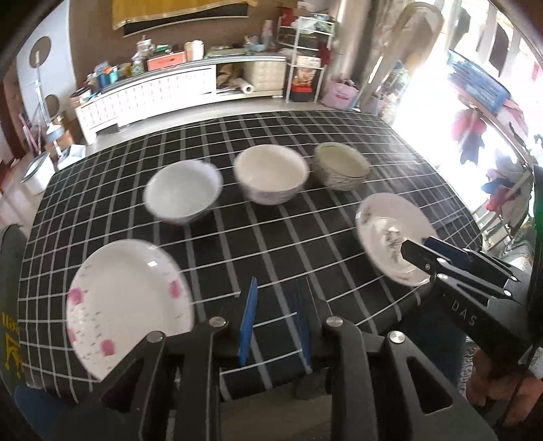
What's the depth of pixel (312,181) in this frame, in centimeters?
37.6 cm

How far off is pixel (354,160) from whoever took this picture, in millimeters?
362 mm

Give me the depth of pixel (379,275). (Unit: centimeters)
27.8 cm

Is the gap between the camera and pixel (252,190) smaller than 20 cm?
No

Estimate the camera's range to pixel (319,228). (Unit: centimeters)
31.6 cm

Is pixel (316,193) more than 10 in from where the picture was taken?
Yes

